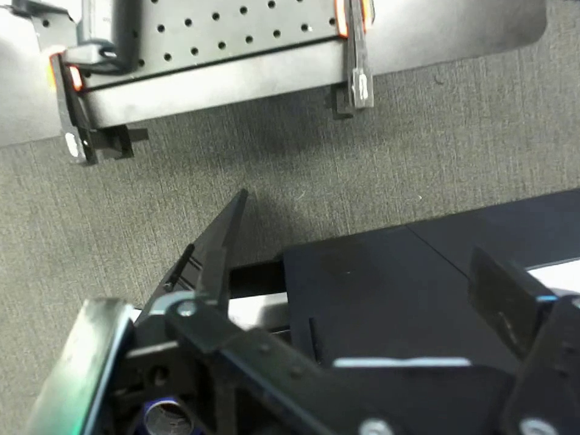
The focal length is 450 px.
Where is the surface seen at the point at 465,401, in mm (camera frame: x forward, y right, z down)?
(87, 33, 35)

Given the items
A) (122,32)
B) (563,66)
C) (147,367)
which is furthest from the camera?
(563,66)

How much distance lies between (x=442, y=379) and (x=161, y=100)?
1.363ft

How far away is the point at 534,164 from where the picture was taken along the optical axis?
1.259 meters

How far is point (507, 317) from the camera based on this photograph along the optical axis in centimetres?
14.1

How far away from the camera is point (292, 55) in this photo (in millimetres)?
439

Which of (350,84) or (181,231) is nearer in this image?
(350,84)

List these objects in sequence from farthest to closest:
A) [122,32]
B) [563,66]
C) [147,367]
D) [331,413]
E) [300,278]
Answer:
1. [563,66]
2. [300,278]
3. [122,32]
4. [147,367]
5. [331,413]

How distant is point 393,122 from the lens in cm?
123.0

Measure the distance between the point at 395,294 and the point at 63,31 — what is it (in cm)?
61.3

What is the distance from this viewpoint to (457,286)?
75.3cm

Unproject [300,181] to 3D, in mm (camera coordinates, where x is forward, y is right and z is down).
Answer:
(1260, 27, -100)

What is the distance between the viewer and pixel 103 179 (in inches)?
48.08

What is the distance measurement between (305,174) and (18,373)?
3.483 feet

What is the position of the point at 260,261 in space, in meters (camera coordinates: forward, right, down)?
(1.303, -0.087, 0.127)

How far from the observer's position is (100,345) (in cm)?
9.5

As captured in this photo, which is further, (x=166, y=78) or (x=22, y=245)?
(x=22, y=245)

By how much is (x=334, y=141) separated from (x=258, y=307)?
497 millimetres

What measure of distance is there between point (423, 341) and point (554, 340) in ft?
1.752

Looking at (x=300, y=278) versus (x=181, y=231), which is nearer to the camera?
(x=300, y=278)

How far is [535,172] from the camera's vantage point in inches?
49.76

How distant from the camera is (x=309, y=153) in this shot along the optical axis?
1.244 metres

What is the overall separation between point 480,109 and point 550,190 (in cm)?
31.1
